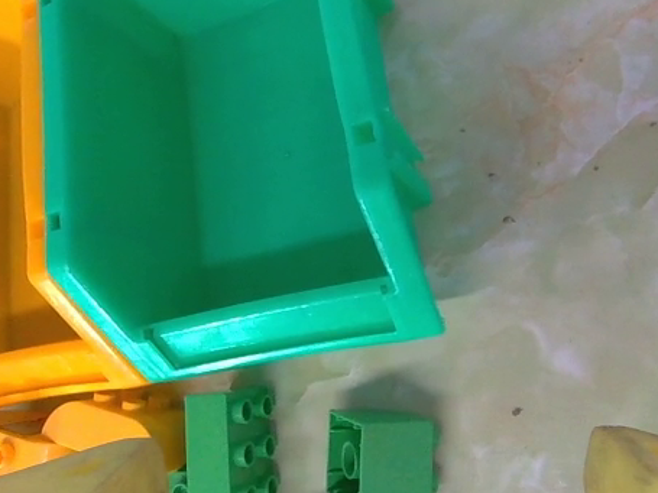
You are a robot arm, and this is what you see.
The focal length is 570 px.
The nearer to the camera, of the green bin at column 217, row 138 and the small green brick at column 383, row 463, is the small green brick.
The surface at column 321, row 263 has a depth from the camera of twenty-four centimetres.
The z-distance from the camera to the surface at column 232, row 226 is twenty-six centimetres.
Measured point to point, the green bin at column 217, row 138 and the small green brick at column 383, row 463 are sixteen centimetres apart.
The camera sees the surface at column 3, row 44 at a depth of twenty-eight centimetres.
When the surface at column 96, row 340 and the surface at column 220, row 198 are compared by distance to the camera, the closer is the surface at column 96, row 340.
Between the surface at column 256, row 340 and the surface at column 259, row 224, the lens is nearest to the surface at column 256, row 340.
